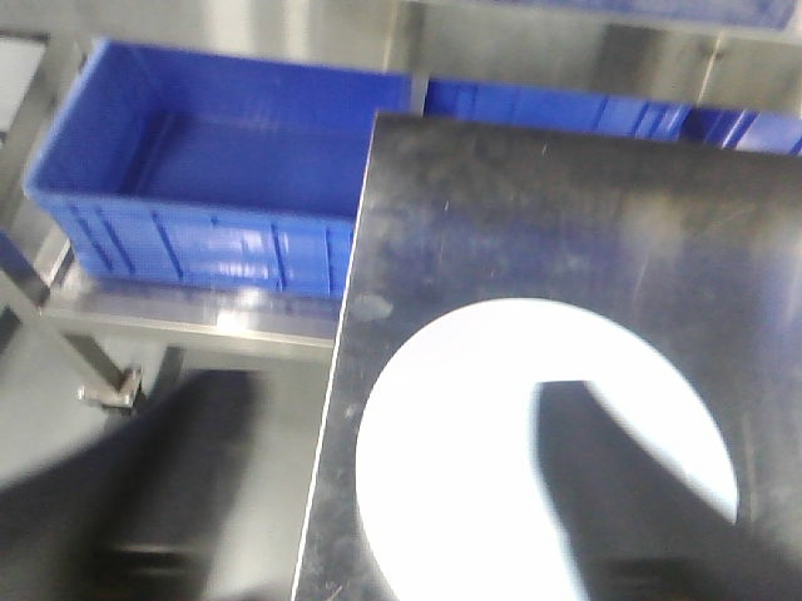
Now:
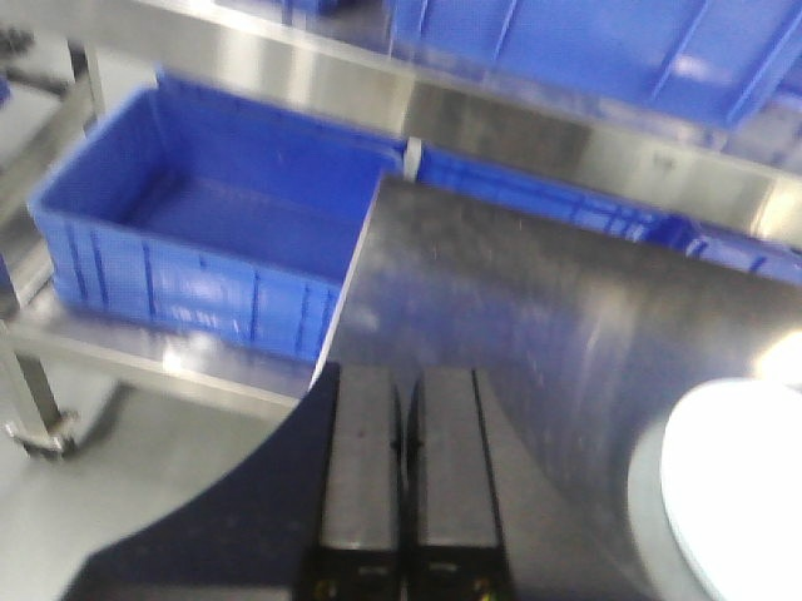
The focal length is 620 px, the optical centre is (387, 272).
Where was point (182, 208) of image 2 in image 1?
[189, 152]
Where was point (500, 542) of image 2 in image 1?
on the gripper
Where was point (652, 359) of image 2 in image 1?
[713, 297]
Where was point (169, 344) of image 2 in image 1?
[206, 303]
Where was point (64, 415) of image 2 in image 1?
[128, 372]
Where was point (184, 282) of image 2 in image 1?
[202, 241]
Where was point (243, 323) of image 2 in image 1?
[272, 270]
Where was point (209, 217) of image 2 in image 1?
[219, 156]
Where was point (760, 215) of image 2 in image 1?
out of view
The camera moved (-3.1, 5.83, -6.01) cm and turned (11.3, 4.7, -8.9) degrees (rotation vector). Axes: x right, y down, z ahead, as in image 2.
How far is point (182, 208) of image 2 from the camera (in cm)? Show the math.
In image 1: (189, 152)
Lens distortion: small
Without the rotation = (189, 152) rotated by (-11.3, -4.7, 8.9) degrees = (149, 241)
Disparity in x = 149 - 182 = -33 px
Pixels from centre = 149 - 387 = -238 px
Depth = (focal length * move right - pixels from centre * move ahead) / disparity = (620 * (-3.1) - (-238) * (-6.01)) / (-33) = (-1922 - 1430.38) / (-33) = -3352.38 / (-33) = 101.6 cm
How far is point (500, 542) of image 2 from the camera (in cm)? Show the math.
In image 1: it moves with the camera, so can't triangulate
Depth by eye ~ 7.5 cm
